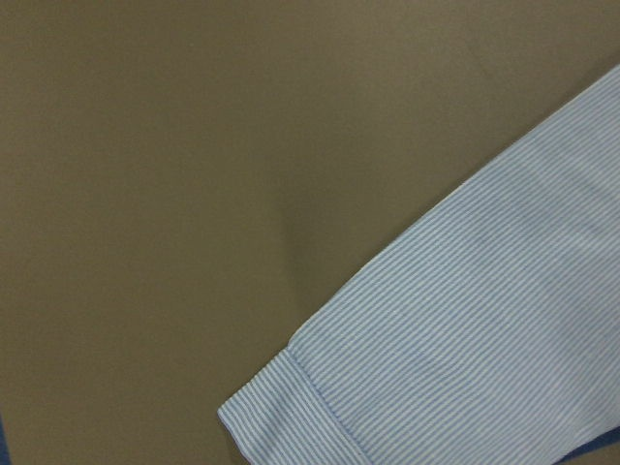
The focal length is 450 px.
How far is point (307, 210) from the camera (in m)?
0.226
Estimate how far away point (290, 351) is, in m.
0.215
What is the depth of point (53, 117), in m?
0.218
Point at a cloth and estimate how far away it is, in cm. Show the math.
Pixel: (468, 348)
Opposite edges: (406, 229), (578, 445)
Size in the image = sqrt((578 - 406)^2 + (445 - 229)^2) = 276 px
Real size ≈ 13.5 cm
Depth = focal length * real size / size in the image = 450 * 13.5 / 276 = 22.0 cm
